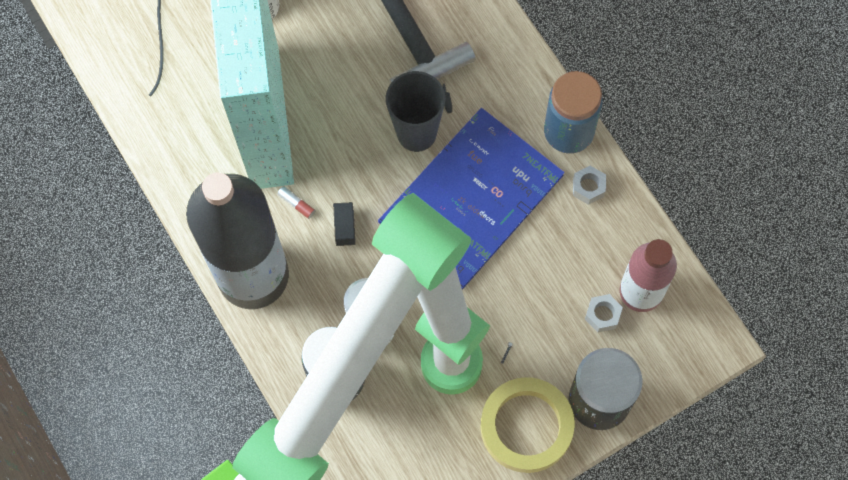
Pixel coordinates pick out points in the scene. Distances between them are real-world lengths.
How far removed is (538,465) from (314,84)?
56.0 centimetres

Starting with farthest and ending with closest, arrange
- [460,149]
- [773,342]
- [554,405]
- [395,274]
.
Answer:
[773,342] → [460,149] → [554,405] → [395,274]

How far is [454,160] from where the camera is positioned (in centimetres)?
186.9

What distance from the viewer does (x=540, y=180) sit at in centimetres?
185.9

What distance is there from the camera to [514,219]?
1844 mm

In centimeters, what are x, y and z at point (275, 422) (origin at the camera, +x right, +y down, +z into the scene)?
(-12.6, 15.5, 128.1)

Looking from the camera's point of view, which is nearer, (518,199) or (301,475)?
(301,475)

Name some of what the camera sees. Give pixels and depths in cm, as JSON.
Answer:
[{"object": "can", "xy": [605, 388], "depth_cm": 167.6}, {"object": "nut", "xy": [594, 176], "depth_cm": 185.8}]

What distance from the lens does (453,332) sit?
154.4 cm

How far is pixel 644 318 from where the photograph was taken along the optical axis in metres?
1.81

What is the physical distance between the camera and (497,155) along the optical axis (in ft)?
6.14

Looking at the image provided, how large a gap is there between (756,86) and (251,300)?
1165 millimetres

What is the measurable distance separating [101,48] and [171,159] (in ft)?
0.59

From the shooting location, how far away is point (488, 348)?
1.80m

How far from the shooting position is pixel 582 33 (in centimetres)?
262.5

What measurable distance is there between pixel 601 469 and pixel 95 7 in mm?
1062

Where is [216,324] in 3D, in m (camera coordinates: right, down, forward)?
(-0.339, 0.138, 2.468)

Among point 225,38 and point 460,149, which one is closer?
point 225,38
